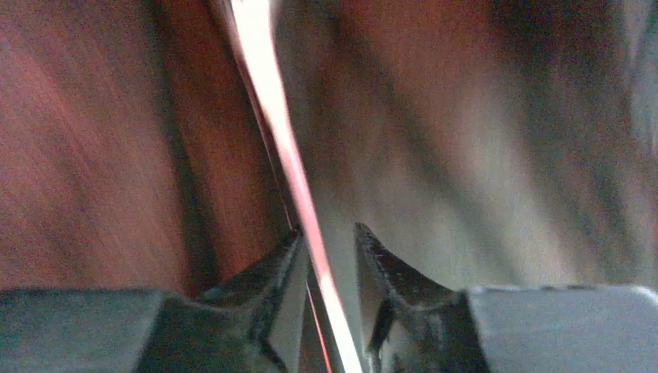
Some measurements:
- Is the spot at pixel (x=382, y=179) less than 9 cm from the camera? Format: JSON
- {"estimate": false}
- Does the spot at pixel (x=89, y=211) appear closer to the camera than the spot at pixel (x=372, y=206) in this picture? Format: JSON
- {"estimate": true}
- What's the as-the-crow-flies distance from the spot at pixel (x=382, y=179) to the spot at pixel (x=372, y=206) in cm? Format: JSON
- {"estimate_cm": 1.5}
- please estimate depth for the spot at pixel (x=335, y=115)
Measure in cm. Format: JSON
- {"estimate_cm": 16.1}
